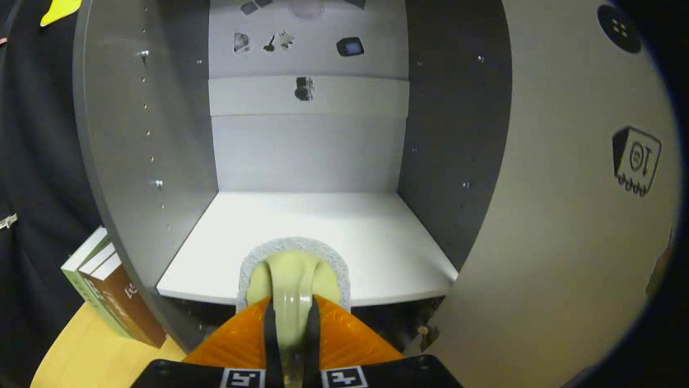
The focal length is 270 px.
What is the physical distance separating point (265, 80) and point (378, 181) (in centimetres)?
28.6

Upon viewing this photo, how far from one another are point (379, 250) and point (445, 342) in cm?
16.2

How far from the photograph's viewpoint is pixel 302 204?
0.43 m

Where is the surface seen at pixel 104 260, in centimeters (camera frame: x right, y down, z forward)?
(-37.2, 13.1, 29.1)

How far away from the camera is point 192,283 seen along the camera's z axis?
0.23 m

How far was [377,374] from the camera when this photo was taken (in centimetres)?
6.8

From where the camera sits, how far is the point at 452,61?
283mm

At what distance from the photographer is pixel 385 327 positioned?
0.39m

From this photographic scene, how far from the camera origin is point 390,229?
14.75 inches

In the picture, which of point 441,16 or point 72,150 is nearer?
point 441,16

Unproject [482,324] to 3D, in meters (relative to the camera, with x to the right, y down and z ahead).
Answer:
(0.143, 0.144, 0.209)

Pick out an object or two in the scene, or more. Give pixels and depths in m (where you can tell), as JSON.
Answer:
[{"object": "scrubbing brush", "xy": [294, 274]}, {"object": "open cabinet", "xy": [147, 126], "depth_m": 0.210}]

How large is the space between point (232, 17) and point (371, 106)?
299 millimetres

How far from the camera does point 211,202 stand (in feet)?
1.36

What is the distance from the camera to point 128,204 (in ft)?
0.61

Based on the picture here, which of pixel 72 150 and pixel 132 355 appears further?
pixel 72 150

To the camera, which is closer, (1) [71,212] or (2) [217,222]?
(2) [217,222]

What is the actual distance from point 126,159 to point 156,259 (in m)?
0.13
